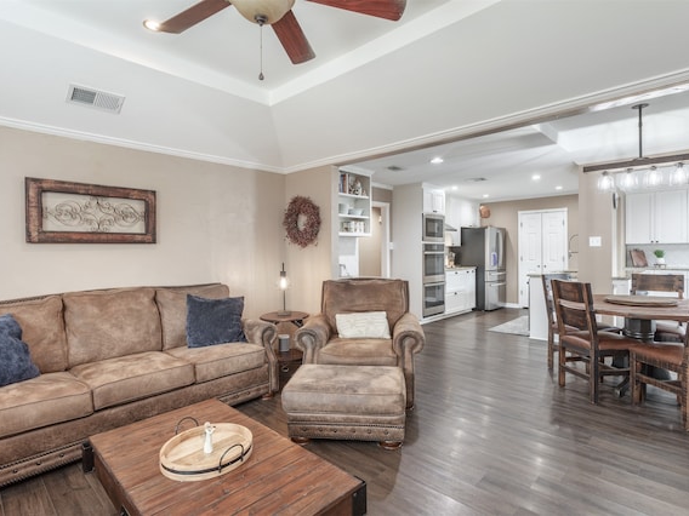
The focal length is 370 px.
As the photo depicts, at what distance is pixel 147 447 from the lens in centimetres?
183

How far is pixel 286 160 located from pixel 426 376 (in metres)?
2.95

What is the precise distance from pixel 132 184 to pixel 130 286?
96cm

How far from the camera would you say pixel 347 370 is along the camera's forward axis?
2.74 m

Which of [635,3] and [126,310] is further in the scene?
[126,310]

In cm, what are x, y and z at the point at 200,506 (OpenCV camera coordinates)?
(-54, 93, 140)

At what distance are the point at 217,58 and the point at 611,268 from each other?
514 cm

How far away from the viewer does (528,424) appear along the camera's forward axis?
2753mm

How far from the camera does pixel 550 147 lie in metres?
4.45

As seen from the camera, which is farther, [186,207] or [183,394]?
[186,207]

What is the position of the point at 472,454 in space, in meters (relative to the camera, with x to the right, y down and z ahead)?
(0.81, 1.25, 2.35)

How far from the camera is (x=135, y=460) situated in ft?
5.63

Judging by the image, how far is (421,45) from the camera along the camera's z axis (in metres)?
2.64

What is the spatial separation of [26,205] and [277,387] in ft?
8.31

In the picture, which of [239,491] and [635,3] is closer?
[239,491]

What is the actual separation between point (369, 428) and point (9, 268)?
9.82 feet

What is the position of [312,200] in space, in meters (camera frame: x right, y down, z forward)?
(-0.39, -0.70, 4.54)

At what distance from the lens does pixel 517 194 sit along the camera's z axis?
26.2 ft

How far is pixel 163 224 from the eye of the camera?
3735 mm

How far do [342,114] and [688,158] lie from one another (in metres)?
2.97

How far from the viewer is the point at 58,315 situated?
2.94 metres

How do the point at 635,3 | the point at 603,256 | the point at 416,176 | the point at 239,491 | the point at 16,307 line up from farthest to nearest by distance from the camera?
the point at 416,176 > the point at 603,256 > the point at 16,307 > the point at 635,3 > the point at 239,491

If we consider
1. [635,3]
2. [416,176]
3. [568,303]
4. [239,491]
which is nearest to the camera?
[239,491]
